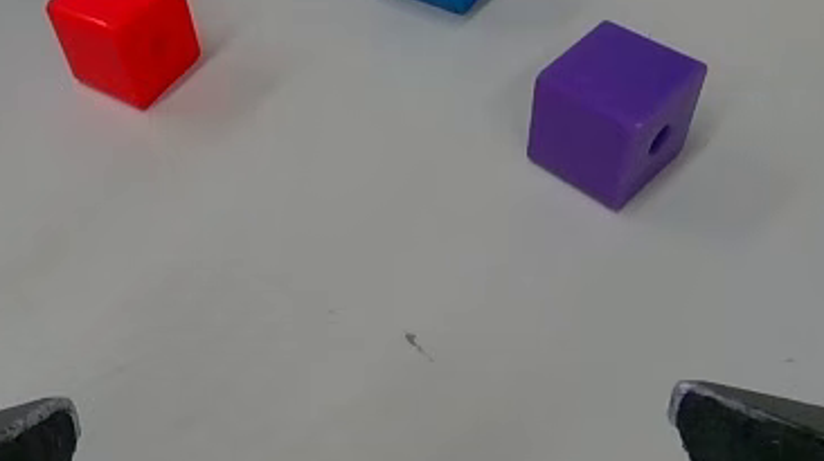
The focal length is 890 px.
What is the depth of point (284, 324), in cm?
20.9
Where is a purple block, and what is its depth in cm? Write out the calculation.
Pixel: (615, 113)
Edges: (576, 186), (644, 37)
Size in the image = √((644 − 576)² + (186 − 37)²) = 164 px
True size ≈ 3.9 cm
Depth = focal length × true size / size in the image = 890 × 3.9 / 164 = 21.2 cm
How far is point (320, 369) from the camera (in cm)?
20.1
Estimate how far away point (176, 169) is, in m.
0.245
